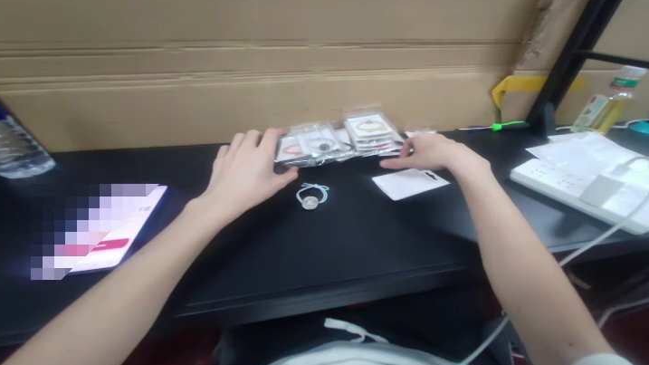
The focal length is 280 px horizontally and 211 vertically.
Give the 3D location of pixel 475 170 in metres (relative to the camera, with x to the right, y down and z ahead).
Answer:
(0.168, -0.016, 0.290)

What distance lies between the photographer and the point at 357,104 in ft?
1.714

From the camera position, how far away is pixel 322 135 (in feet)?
1.778

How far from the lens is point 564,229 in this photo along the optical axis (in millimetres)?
348

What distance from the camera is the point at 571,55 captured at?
0.444m

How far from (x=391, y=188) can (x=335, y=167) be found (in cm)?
11.5

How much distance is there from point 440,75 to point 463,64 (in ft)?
0.168

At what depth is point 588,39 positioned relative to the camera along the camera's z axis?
0.412 meters

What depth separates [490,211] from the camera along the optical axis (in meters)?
0.277

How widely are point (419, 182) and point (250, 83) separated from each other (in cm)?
36.7

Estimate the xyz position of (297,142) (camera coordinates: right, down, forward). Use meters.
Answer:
(-0.048, -0.099, 0.526)

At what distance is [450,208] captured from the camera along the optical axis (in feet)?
1.320

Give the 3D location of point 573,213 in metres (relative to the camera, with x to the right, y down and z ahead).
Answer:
(0.357, 0.061, 0.362)

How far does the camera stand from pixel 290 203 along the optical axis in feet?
1.327

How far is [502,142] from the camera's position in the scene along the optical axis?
54.9cm

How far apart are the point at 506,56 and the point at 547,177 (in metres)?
0.338

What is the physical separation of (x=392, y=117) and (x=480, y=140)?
0.215m
